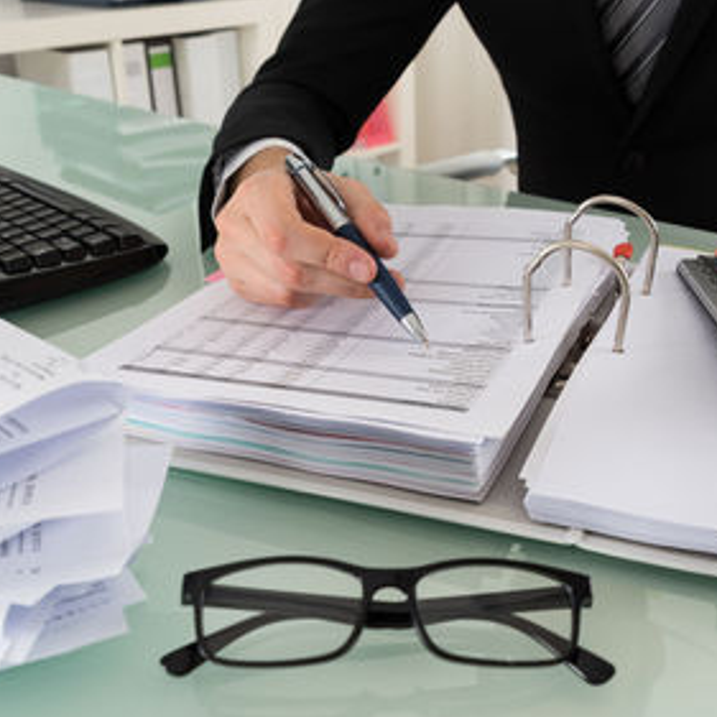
the eyeglasses estimated length (inches): 5.4
measured distance the black pen located at column 358, row 238 to the eyeglasses located at column 350, row 603 (inches): 9.5
the black pen/the eyeglasses farther from lens: black pen
